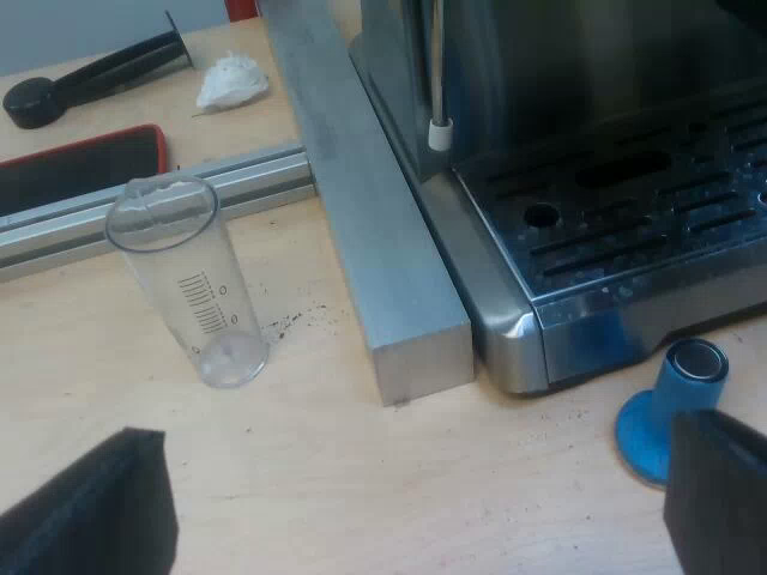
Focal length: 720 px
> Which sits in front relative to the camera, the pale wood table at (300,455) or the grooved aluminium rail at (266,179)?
The pale wood table.
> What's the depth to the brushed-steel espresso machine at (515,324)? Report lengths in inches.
Somewhere near 14 in.
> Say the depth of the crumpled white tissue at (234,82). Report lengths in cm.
Looks like 58 cm.
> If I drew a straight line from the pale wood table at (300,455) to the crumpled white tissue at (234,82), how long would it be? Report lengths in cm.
Estimated: 34 cm.
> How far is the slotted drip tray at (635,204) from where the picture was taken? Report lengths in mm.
Its depth is about 390 mm.
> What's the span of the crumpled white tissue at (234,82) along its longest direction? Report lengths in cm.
close to 6 cm
